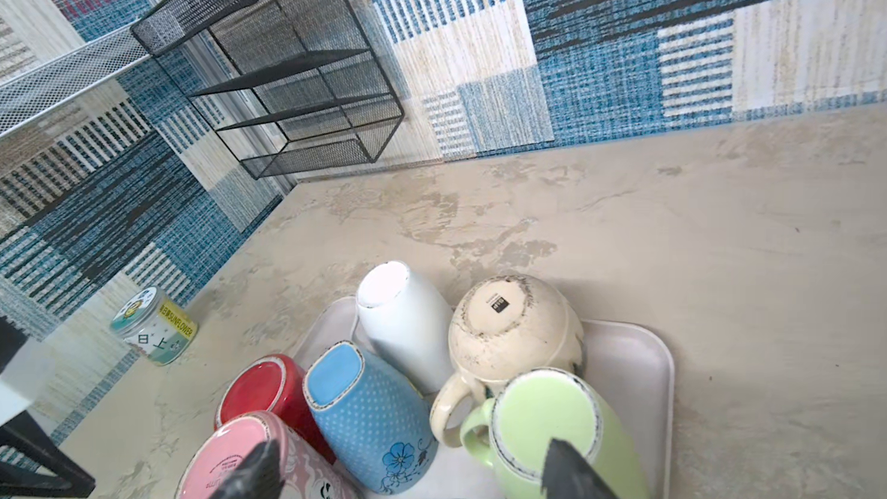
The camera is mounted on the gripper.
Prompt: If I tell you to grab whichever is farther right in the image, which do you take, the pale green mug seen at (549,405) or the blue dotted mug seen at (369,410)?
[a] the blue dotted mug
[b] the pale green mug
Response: [b]

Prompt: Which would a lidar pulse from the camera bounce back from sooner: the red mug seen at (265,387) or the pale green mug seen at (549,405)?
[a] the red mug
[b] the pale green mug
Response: [b]

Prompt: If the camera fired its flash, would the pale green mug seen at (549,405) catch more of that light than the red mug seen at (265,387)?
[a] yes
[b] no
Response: [a]

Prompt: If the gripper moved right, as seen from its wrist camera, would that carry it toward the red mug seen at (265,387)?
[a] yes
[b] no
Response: [b]

